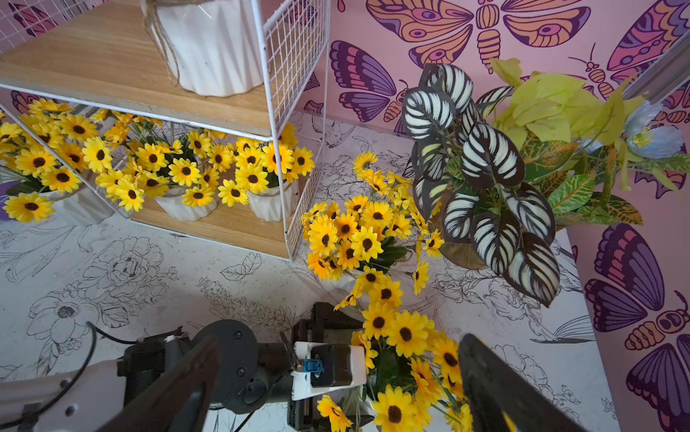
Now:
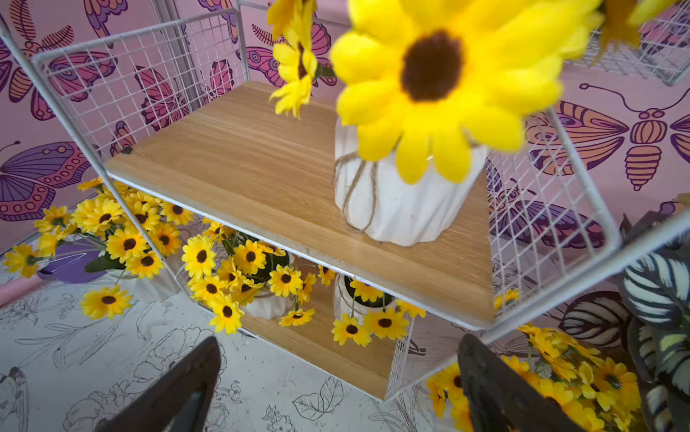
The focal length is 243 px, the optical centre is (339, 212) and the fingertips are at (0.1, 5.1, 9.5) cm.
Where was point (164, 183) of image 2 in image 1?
[31, 80]
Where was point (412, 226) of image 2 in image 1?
[213, 74]
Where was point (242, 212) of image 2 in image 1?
[98, 90]
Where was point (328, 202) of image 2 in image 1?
[171, 77]
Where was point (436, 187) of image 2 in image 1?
[206, 32]
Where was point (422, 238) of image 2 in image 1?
[234, 89]
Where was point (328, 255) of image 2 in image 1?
[163, 107]
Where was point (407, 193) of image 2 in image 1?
[190, 42]
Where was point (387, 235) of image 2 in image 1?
[205, 88]
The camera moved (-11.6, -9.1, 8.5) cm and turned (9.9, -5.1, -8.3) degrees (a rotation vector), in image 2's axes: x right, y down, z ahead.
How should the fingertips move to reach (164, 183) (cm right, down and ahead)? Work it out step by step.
Same point in image 1: (31, 80)
Lens distortion: small, but non-square pixels can throw off triangulation
Estimated depth ≈ 18.6 cm
Right of the camera ≈ -13.4 cm
Down from the camera ≈ -2.0 cm
Offset = (right, down, depth) - fingertips = (-13.4, -2.0, 18.6) - (0.1, 5.1, 9.5) = (-13.5, -7.1, 9.1) cm
Would closing now pinch that exact spot? no
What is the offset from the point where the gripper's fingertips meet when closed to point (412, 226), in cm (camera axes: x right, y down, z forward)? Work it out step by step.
Same point in image 1: (213, 74)
Lens distortion: small
With the camera's turn undone = (213, 74) rotated by (-9.9, 5.1, 8.3) degrees = (264, 116)
Disparity in x = 264 - 412 = -148 px
Pixels from centre = 264 - 339 = -75 px
Depth = (focal length · move right - pixels from centre · move ahead) / disparity = (243 · (-11.6) - (-75) · 8.5) / (-148) = (-2818.8 - (-637.5)) / (-148) = -2181.3 / (-148) = 14.7 cm
Right of the camera = (x - centre x) · depth / focal length = (412 - 339) · 14.7 / 243 = 4.4 cm
Down from the camera = (y - centre y) · depth / focal length = (226 - 212) · 14.7 / 243 = 0.8 cm
Offset = (right, down, depth) - fingertips = (4.4, 0.8, 14.7) - (0.1, 5.1, 9.5) = (4.3, -4.3, 5.2) cm
Would closing now pinch that exact spot? no
